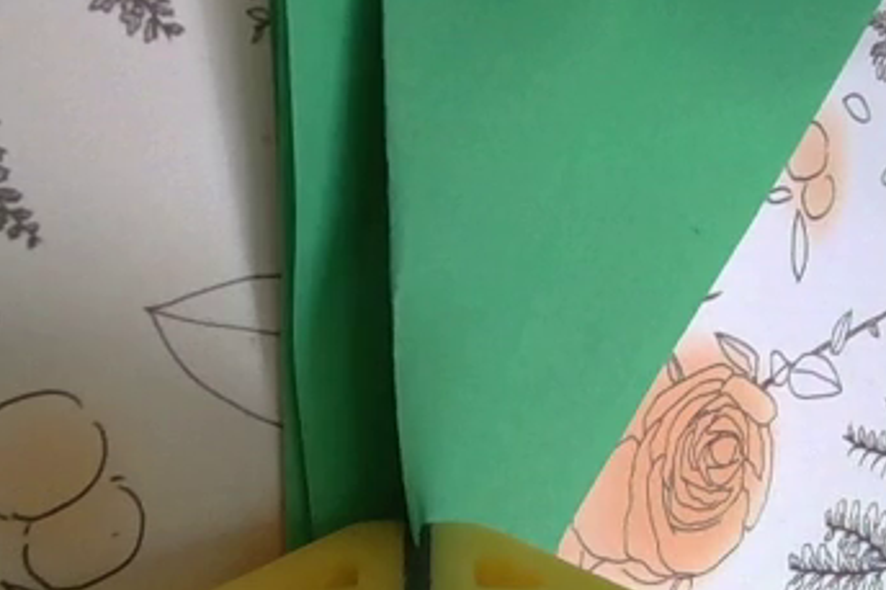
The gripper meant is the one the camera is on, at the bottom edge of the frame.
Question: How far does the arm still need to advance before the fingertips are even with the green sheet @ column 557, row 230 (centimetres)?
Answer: Counting only the direction the gripper points, the green sheet @ column 557, row 230 is ahead of the jaw tips by 2.2 centimetres.

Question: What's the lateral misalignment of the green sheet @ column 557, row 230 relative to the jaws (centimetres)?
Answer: Centering the tool tip on the green sheet @ column 557, row 230 calls for a sideways translation of 1.4 centimetres to the right.

